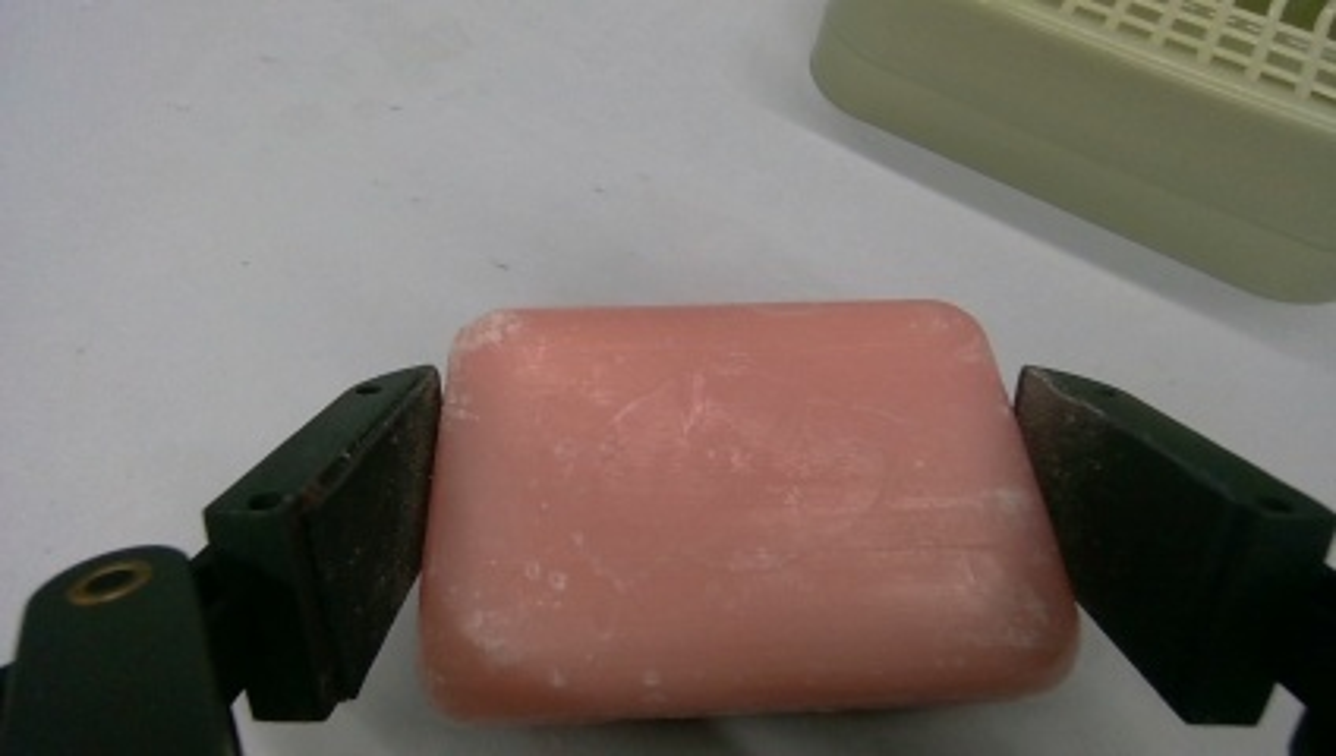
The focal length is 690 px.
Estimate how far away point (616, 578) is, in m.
0.069
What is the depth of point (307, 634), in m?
0.062
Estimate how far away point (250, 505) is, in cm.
6.1
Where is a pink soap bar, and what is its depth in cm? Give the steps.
Pixel: (738, 533)
Edges: (430, 517), (1041, 505)
Span in the image = √((1041 - 430)² + (517 - 505)²) = 611 px
Actual span ≈ 6.7 cm
Depth = focal length · actual span / span in the image = 690 · 6.7 / 611 = 7.6 cm
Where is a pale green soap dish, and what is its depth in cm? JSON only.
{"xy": [1142, 108], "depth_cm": 12.2}
